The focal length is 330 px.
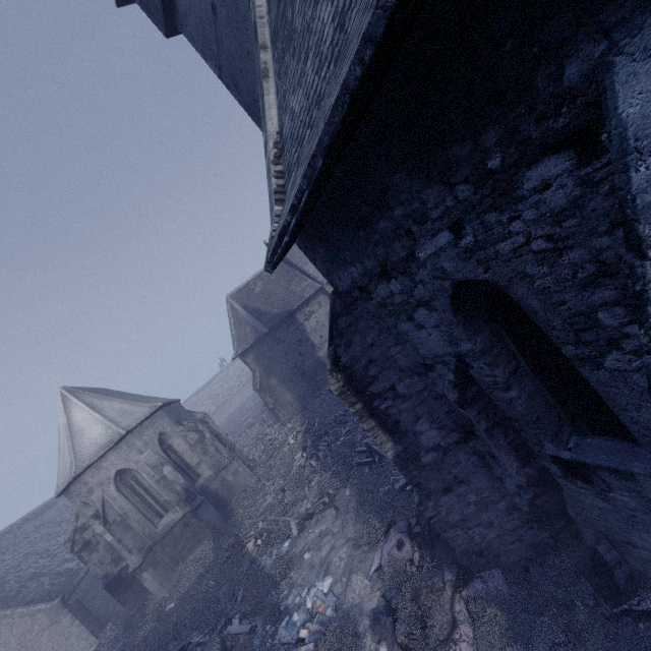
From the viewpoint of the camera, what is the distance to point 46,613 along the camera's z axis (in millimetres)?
17266

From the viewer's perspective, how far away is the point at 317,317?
90.0 feet

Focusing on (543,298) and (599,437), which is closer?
(543,298)

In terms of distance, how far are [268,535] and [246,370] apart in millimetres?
65032

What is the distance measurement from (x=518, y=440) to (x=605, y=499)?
108 centimetres

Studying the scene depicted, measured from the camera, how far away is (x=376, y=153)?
3051 millimetres

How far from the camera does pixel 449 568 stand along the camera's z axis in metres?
6.48

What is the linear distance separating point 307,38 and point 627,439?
564cm

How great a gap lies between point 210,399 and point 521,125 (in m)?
78.7

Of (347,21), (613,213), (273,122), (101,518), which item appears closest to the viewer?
(613,213)

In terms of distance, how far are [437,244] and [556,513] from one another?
4.17 metres

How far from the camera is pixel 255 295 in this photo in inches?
1109

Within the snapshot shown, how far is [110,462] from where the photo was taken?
16938 millimetres

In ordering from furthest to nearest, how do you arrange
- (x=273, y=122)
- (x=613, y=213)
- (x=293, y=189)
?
(x=273, y=122) → (x=293, y=189) → (x=613, y=213)

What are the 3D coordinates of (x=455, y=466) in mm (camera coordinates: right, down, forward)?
(2224, 2416, 5582)

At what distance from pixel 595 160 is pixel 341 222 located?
2.64m

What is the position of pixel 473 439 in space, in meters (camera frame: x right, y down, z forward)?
(2.46, 1.90, 5.41)

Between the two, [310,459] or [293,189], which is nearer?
[293,189]

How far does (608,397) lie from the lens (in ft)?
9.72

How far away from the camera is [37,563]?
869 inches

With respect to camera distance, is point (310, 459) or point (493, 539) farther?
point (310, 459)

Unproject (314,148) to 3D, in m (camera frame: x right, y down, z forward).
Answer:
(-0.09, -1.43, 2.62)

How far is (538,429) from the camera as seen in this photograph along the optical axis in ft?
13.1
